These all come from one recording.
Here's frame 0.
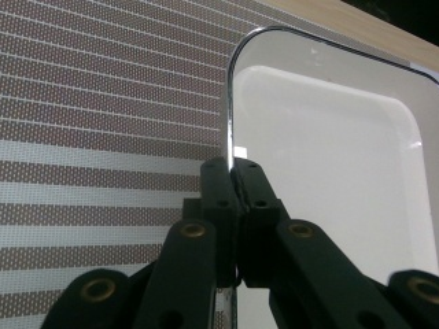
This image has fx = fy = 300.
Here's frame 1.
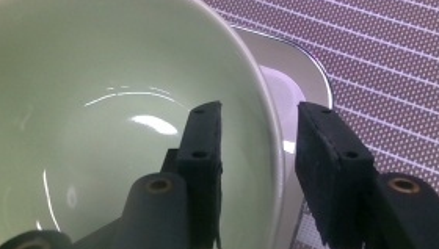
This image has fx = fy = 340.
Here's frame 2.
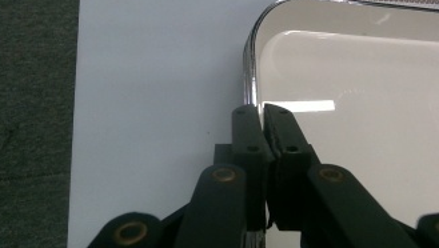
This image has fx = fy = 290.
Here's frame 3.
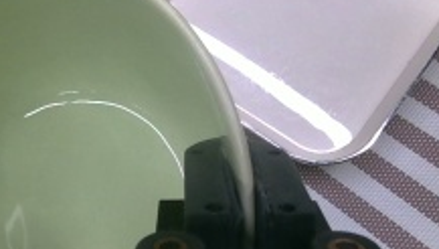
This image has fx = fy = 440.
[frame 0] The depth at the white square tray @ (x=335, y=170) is 7.3 inches.
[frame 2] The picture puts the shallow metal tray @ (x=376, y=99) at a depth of 6.0 inches.
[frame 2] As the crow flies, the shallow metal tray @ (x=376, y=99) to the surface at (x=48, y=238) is 31.0 inches.
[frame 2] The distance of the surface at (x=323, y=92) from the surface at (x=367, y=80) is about 1.1 inches.
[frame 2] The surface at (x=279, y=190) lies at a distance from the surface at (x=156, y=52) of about 3.9 inches.
